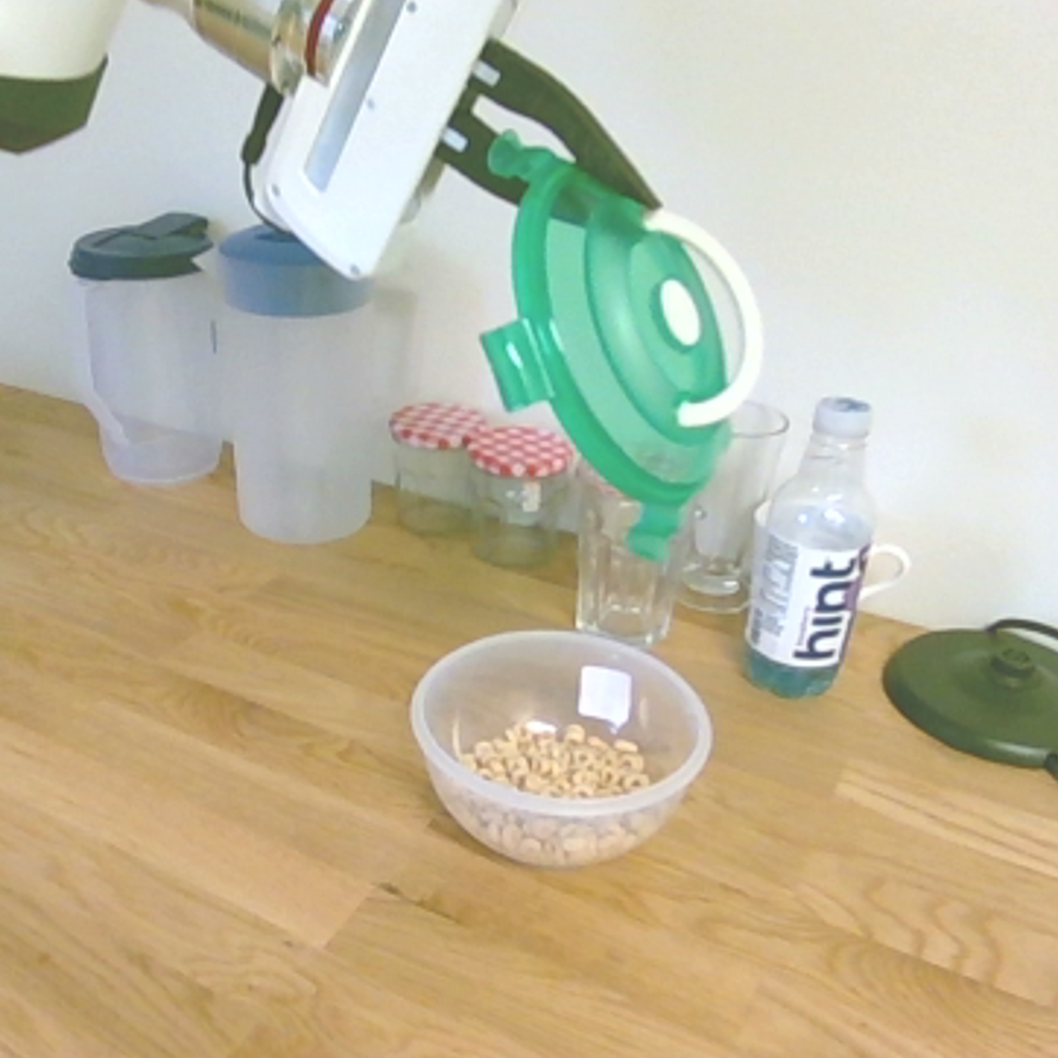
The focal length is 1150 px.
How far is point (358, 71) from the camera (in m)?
0.523
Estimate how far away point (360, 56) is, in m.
0.519
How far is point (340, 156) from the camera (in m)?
0.540
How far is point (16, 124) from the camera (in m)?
0.483
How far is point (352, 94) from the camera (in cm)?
52.8
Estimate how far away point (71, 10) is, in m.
0.469
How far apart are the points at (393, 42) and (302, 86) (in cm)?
5.0
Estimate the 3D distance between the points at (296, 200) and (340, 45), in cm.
7.3
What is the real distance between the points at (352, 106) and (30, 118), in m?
0.143
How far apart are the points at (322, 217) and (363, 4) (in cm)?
9.5
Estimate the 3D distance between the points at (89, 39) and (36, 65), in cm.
2.7
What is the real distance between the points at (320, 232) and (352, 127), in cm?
5.2
